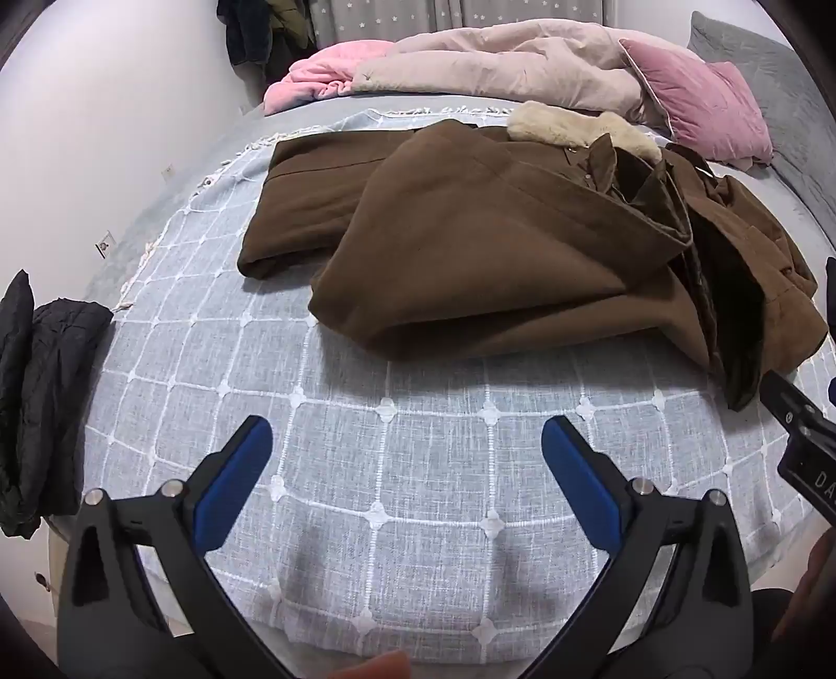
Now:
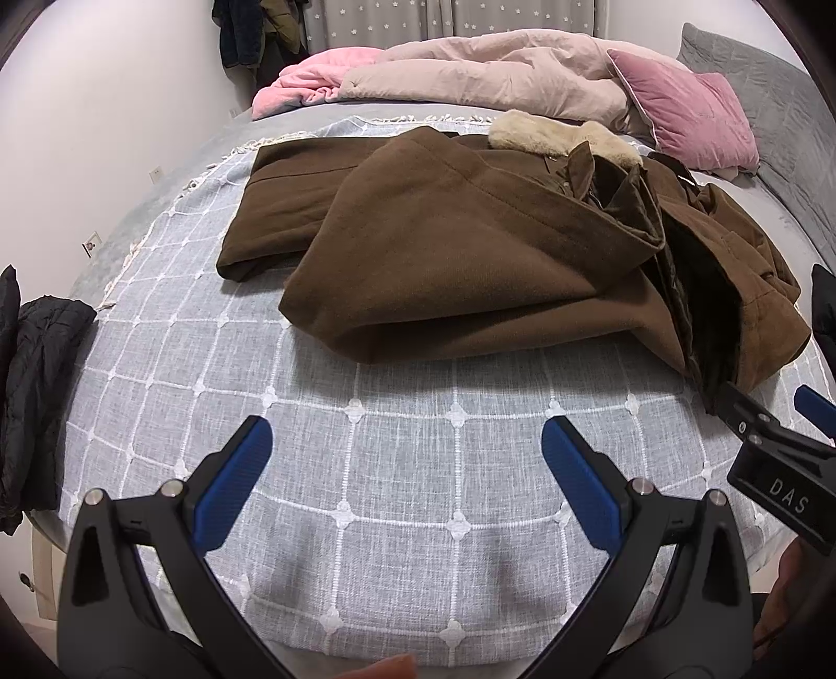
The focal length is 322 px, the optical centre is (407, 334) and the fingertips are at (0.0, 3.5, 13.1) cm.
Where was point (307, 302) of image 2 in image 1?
[339, 301]
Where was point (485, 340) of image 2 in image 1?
[516, 338]
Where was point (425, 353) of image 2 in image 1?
[456, 351]
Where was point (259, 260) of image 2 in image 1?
[281, 257]
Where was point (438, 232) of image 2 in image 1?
[469, 229]
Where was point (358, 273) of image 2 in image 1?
[389, 272]
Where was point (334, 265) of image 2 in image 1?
[365, 263]
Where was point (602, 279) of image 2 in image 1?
[631, 276]
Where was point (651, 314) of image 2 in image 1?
[678, 311]
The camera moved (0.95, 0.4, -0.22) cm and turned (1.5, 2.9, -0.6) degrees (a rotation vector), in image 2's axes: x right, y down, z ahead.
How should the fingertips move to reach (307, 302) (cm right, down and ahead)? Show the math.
Same point in image 1: (339, 301)
Lens distortion: too large to triangulate
Depth by eye ≈ 18.7 cm
Right of the camera ≈ -6.0 cm
Down from the camera ≈ -1.9 cm
From the fingertips = (right, down, depth) - fingertips = (-6.0, -1.9, 18.7) - (0.0, 3.5, 13.1) = (-6.0, -5.4, 5.6) cm
Is that point where the fingertips would close? no
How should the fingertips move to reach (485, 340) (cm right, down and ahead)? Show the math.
Same point in image 1: (516, 338)
Lens distortion: too large to triangulate
Depth by eye ≈ 18.4 cm
Right of the camera ≈ 4.6 cm
Down from the camera ≈ 0.4 cm
From the fingertips = (right, down, depth) - fingertips = (4.6, 0.4, 18.4) - (0.0, 3.5, 13.1) = (4.6, -3.1, 5.3) cm
Is that point where the fingertips would close? no
